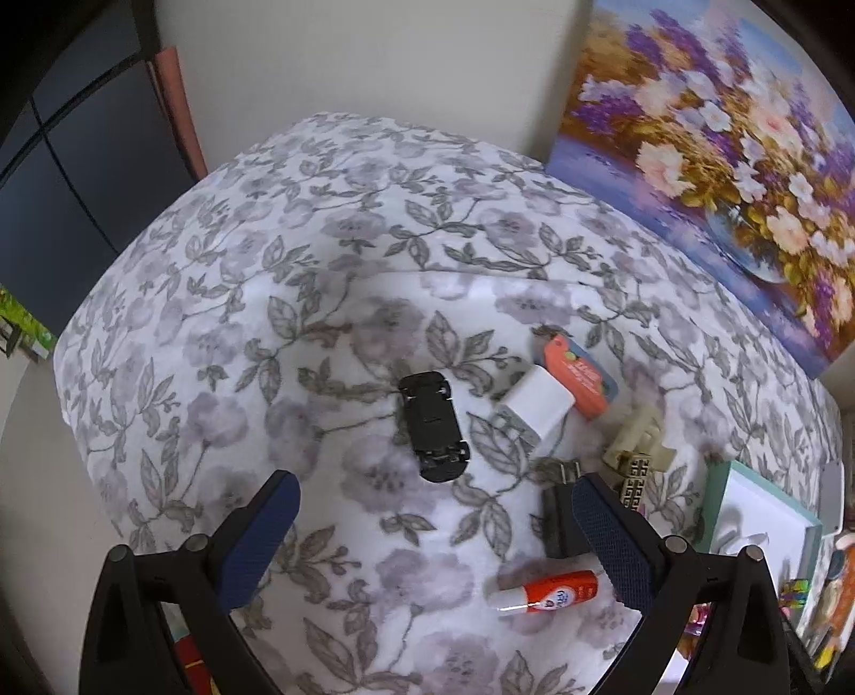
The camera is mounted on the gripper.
(1) If a line-scan sensor read this frame column by column starting from the left edge, which would it capture first, the black toy car or the cream clip?
a. the black toy car
b. the cream clip
Solution: a
(2) Scanning this photo from bottom to top, which do you reach first, the black block at [561, 521] or the orange eraser?
a. the orange eraser
b. the black block
Solution: b
(3) Which way should I push the black toy car to get it closer to the orange eraser: left or right, from the camera's view?
a. left
b. right
Solution: b
